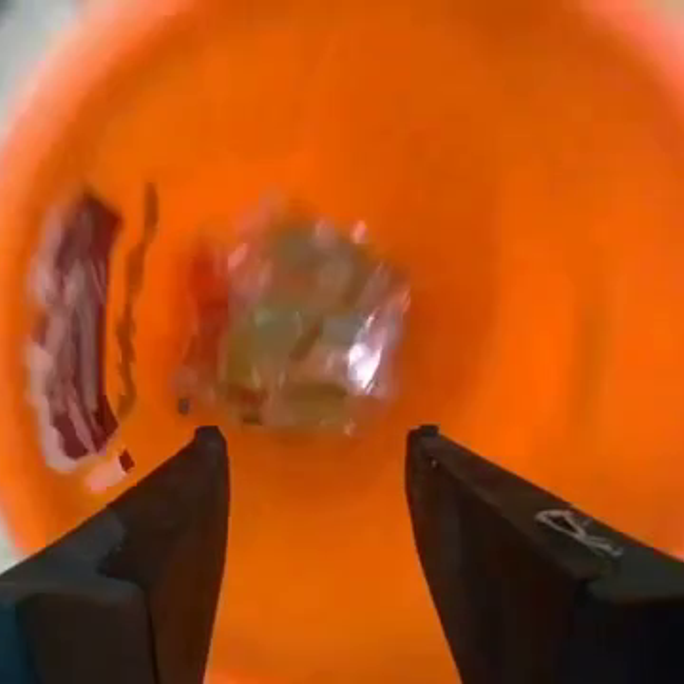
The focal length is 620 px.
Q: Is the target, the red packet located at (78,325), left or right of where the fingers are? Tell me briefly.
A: Horizontally, the red packet located at (78,325) is offset from the gripper to the left.
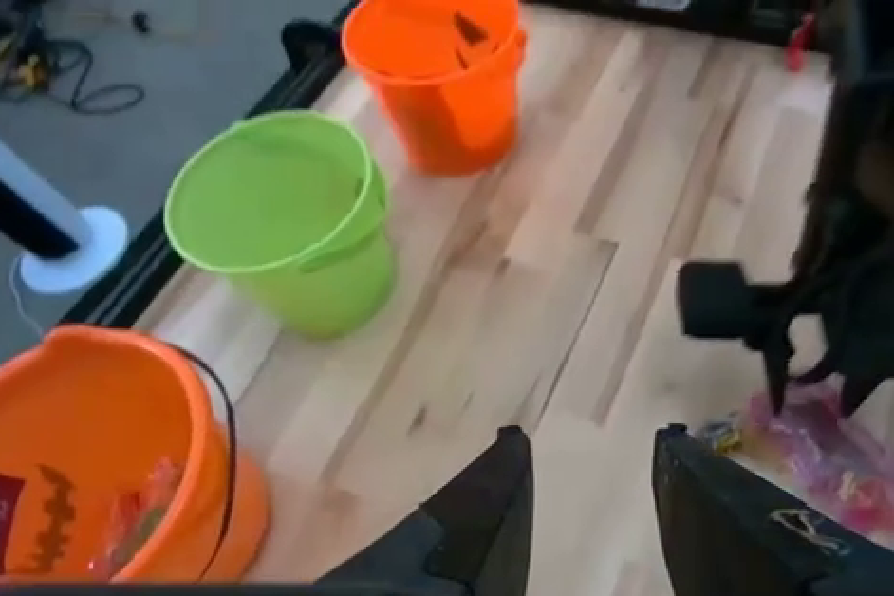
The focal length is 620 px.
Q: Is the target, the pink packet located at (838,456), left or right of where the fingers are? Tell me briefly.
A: Horizontally, the pink packet located at (838,456) is offset from the gripper to the right.
